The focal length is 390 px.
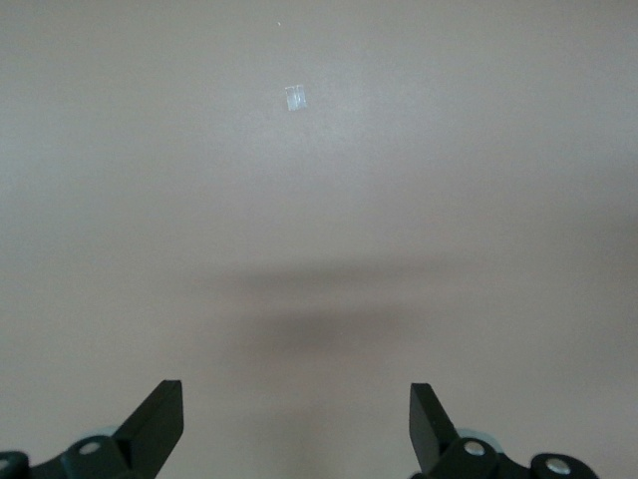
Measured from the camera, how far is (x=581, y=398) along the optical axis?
1.886 feet

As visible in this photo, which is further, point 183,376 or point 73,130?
point 183,376

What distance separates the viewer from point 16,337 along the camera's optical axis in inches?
23.05

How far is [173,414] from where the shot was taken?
0.469 feet

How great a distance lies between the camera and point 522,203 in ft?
1.711

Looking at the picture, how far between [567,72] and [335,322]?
0.451 m

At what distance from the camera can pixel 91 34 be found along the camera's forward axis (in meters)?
0.497

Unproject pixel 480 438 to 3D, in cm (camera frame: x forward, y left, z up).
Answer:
(59.5, -24.7, -30.2)

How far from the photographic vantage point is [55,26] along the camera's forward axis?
49.7cm

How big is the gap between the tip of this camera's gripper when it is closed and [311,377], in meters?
0.441

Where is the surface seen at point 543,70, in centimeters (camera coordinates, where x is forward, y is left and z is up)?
(48.8, -28.3, 22.1)

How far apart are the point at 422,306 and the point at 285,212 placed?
0.237m

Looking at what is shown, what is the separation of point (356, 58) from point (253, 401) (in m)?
0.513

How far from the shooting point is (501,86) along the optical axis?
49.4cm

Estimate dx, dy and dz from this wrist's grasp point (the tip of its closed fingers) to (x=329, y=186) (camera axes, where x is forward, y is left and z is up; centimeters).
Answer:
(36.1, -2.0, 14.0)

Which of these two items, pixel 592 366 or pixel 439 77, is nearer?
pixel 439 77

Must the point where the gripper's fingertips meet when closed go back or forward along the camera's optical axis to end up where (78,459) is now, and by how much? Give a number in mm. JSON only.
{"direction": "back", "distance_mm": 65}

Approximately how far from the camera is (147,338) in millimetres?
579

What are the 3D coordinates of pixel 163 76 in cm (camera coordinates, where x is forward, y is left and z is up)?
(50.4, 20.8, 22.0)

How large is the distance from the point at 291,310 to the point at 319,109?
0.282 m

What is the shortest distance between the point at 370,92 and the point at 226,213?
9.88 inches

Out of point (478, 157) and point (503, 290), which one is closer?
point (478, 157)

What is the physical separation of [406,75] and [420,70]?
19 millimetres

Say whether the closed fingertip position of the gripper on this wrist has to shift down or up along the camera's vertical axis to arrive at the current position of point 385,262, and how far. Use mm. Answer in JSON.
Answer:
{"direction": "up", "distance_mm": 35}

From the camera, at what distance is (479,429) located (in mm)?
589
